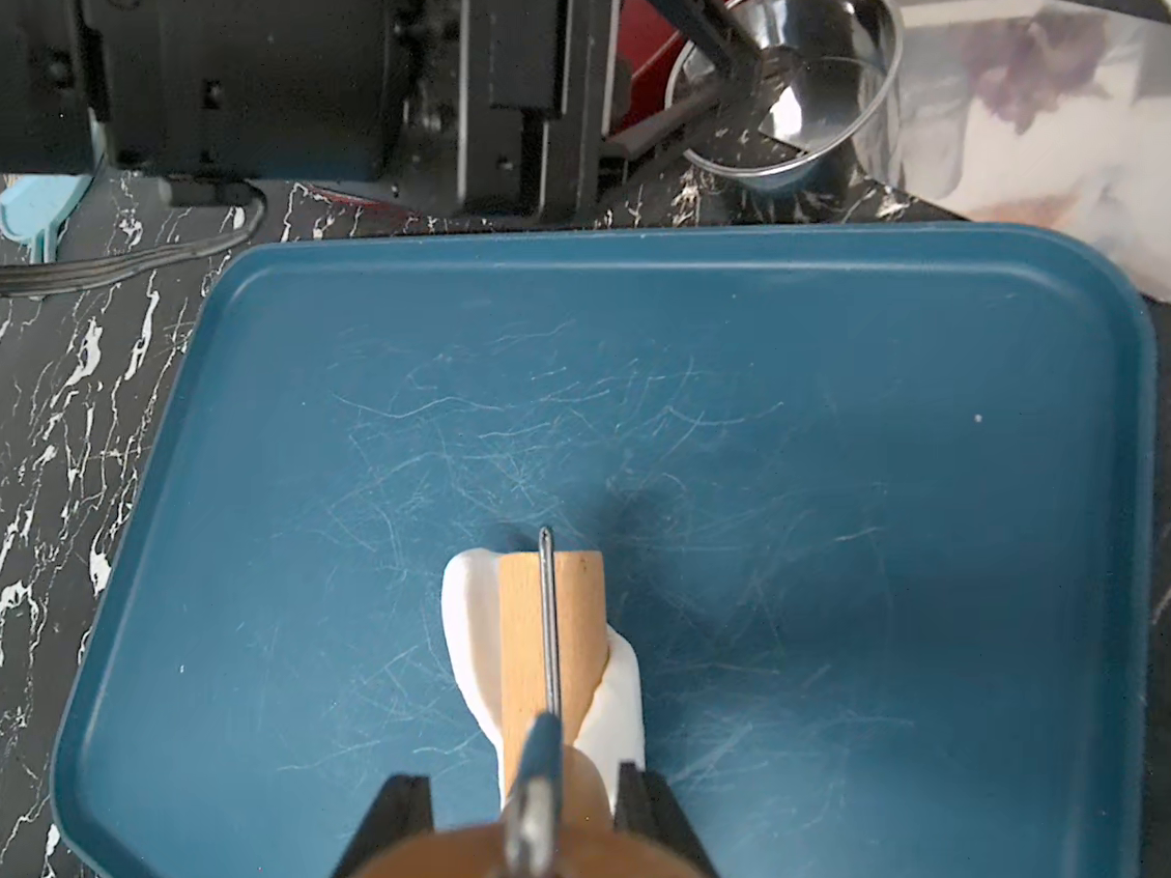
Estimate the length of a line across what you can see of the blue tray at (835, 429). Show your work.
Real size ≈ 40.5 cm
Opposite edges: (104, 594), (1145, 633)
Size in pixels = √((1145 - 104)² + (633 - 594)²) = 1042 px
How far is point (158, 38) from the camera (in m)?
0.130
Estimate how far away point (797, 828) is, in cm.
18.5
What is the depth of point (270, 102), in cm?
14.6
